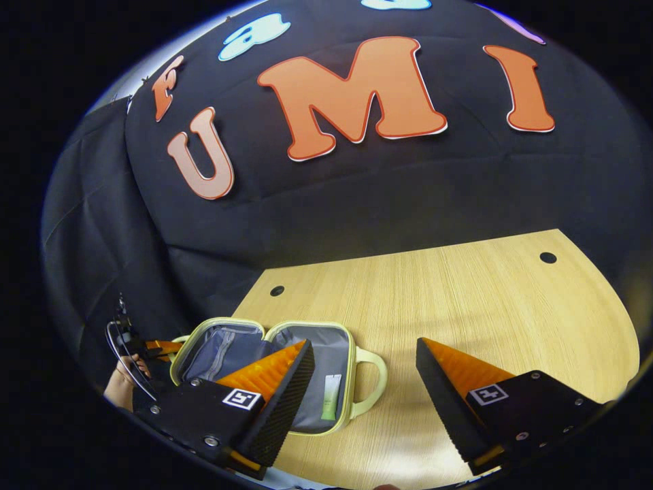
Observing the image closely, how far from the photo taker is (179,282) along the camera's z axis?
0.839m

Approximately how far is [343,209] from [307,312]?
1.094ft

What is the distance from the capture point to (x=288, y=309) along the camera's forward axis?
61.2 cm

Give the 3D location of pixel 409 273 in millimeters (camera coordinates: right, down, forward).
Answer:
(223, 89, 557)

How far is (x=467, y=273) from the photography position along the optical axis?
0.469m

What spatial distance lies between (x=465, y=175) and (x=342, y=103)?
34.4 cm

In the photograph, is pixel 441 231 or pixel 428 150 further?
pixel 441 231

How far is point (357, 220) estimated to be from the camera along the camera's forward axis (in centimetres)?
59.3

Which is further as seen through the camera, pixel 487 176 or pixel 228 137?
pixel 228 137

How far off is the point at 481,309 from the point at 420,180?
1.213 ft

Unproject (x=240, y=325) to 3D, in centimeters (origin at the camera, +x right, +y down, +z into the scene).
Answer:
(-23.7, 23.8, 51.5)

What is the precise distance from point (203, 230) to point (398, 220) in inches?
26.96

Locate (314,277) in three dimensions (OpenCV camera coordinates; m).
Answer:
(-0.040, 0.119, 0.705)

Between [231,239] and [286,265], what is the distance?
23.3 cm

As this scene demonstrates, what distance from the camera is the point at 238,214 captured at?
657 mm

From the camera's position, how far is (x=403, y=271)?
22.60 inches

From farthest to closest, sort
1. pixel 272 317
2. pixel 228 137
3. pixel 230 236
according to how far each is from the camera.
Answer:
1. pixel 230 236
2. pixel 272 317
3. pixel 228 137

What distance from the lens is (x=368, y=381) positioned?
32.6 cm

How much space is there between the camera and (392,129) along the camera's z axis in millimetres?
397

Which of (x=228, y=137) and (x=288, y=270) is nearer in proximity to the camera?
(x=228, y=137)

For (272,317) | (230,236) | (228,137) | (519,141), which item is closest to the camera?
(519,141)

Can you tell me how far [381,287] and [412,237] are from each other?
188 mm

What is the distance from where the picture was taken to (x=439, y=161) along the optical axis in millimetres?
420
